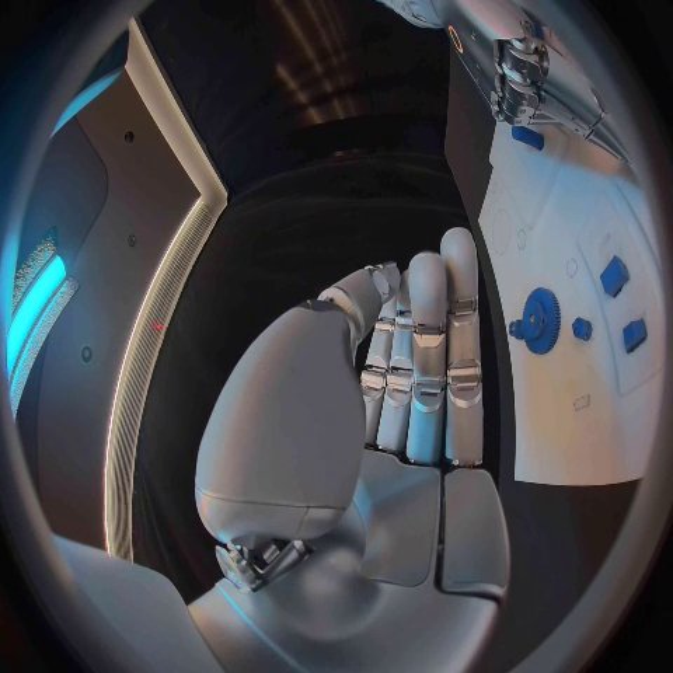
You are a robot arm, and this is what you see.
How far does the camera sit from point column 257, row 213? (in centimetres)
101.6

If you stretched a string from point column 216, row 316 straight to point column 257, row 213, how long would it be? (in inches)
22.8

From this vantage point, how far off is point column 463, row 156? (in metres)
0.358

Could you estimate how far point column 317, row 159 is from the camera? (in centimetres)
103.8

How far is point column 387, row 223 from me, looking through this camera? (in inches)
26.6

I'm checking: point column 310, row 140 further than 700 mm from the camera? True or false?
true

